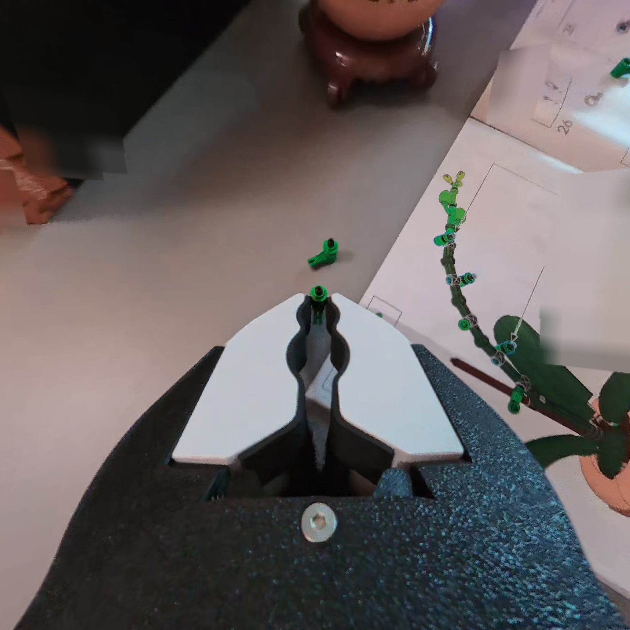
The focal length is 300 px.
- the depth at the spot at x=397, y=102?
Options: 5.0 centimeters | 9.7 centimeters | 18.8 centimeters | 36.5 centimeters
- 18.8 centimeters
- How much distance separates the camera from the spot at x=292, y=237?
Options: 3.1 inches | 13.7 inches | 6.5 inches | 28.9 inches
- 6.5 inches
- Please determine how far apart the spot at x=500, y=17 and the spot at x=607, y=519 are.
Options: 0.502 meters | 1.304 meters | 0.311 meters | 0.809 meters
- 0.311 meters
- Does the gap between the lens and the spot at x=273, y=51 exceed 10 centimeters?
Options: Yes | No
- Yes
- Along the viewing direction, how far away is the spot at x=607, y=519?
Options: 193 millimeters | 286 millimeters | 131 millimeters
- 131 millimeters
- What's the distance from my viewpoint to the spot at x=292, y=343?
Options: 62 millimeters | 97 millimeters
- 97 millimeters
